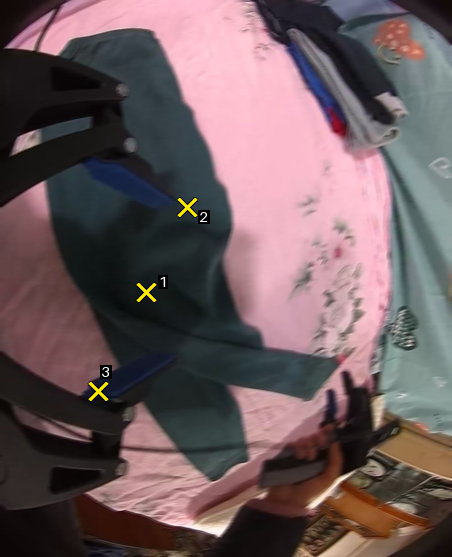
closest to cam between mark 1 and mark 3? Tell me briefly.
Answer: Mark 3, I think.
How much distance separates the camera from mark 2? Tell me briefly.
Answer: 19.0 centimetres.
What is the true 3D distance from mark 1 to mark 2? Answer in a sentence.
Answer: It's about 8.8 centimetres.
